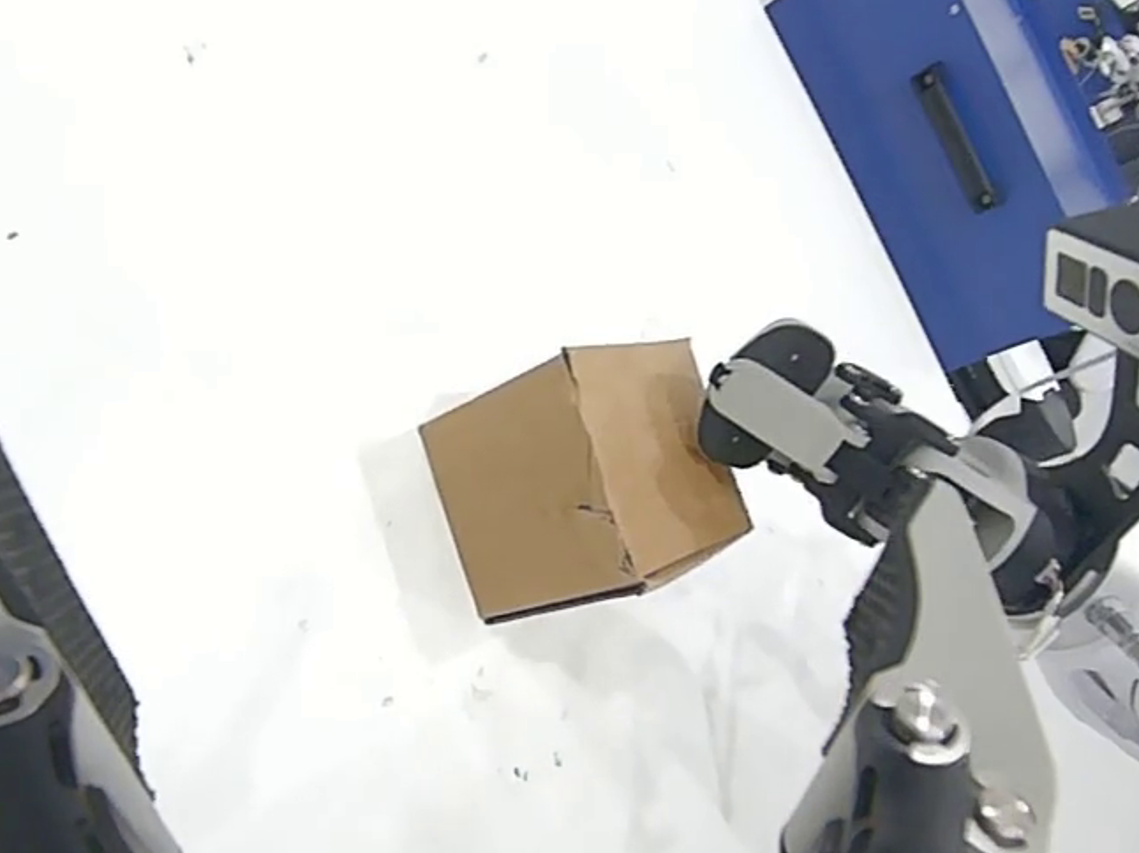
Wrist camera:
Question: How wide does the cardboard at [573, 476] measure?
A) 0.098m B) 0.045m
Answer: A

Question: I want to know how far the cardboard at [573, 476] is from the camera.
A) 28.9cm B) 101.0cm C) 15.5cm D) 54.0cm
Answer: A

